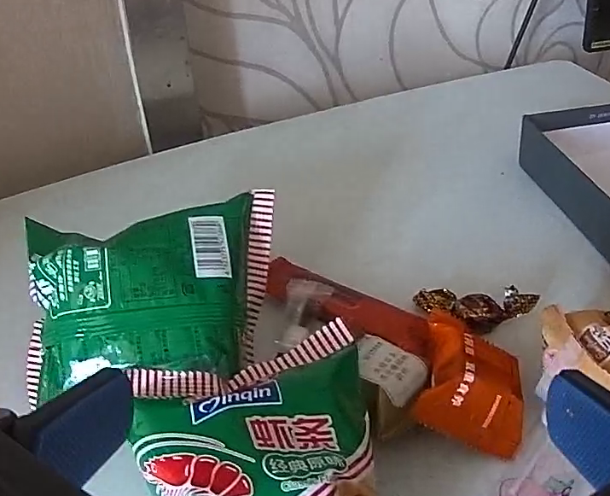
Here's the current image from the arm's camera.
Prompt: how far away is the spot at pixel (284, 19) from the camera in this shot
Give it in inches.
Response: about 24.5 inches

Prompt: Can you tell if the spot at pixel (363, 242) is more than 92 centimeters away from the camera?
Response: no

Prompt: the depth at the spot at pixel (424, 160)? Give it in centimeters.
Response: about 48.0 centimeters

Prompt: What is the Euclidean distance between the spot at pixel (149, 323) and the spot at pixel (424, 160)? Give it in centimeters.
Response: about 28.1 centimeters

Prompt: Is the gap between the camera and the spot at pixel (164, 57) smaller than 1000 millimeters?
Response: yes

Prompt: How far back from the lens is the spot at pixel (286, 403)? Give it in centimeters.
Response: about 23.4 centimeters

